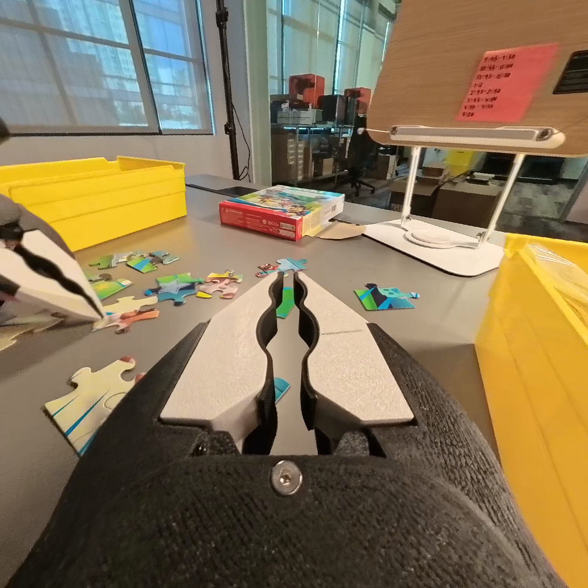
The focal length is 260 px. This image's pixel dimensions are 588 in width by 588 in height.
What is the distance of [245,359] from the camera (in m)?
0.080

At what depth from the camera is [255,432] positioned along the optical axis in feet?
0.554

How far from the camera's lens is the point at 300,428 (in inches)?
6.84

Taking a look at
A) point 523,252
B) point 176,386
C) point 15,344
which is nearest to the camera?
point 176,386

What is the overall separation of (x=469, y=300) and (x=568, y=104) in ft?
0.793

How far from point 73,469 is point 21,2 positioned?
340.3cm

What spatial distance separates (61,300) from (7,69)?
3.088 metres

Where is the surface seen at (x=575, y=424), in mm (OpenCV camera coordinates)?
(110, 52, 104)

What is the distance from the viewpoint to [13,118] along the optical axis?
2027 millimetres

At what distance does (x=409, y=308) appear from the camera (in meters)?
0.296

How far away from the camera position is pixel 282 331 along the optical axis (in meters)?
0.257

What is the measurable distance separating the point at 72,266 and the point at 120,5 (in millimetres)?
3531

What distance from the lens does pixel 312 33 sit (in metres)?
4.064

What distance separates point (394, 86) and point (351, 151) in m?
3.576

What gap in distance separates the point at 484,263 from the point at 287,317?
32.1cm

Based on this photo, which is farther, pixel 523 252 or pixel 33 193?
pixel 33 193

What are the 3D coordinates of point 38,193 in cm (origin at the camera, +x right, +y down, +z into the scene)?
(-33.0, -12.9, 33.1)

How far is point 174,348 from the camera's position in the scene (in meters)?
0.085

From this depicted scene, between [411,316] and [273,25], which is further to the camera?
[273,25]

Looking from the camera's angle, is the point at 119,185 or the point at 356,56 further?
the point at 356,56

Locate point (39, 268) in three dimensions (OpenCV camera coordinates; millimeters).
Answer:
(-244, -24, 244)

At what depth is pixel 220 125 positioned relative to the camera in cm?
335.0

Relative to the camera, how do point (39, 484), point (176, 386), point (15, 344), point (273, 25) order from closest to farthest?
point (176, 386)
point (39, 484)
point (15, 344)
point (273, 25)
